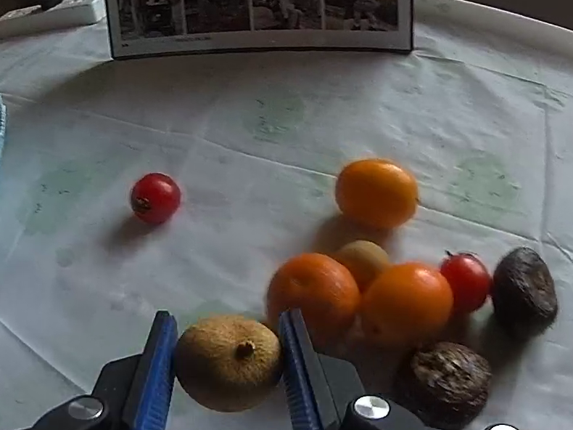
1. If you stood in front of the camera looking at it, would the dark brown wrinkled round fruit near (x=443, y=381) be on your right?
no
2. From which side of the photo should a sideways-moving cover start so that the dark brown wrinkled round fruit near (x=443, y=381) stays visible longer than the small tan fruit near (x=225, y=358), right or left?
left
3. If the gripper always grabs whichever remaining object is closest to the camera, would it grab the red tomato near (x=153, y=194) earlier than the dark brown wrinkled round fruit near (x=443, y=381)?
no
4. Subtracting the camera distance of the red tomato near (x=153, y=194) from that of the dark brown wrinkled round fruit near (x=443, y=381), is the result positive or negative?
negative
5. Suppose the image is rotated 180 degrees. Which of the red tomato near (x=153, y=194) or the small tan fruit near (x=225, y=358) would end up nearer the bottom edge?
the red tomato
